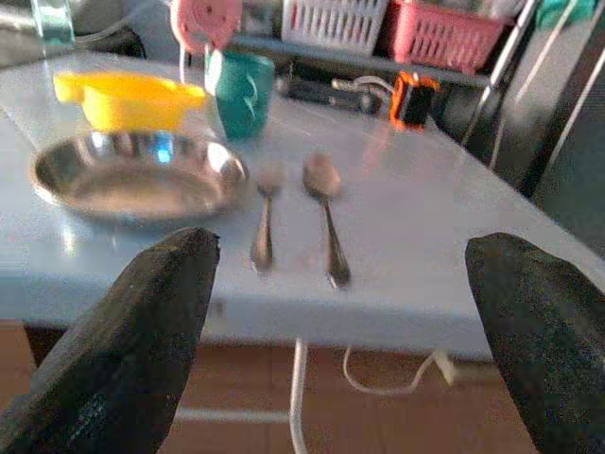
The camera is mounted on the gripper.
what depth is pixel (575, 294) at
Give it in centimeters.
around 6.7 centimeters
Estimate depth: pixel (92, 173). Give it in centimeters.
around 32.0 centimeters
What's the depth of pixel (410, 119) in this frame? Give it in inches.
around 27.2 inches
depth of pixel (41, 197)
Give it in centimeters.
around 27.9 centimeters
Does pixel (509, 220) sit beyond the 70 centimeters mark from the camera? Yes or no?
no
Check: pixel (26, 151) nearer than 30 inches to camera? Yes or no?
yes
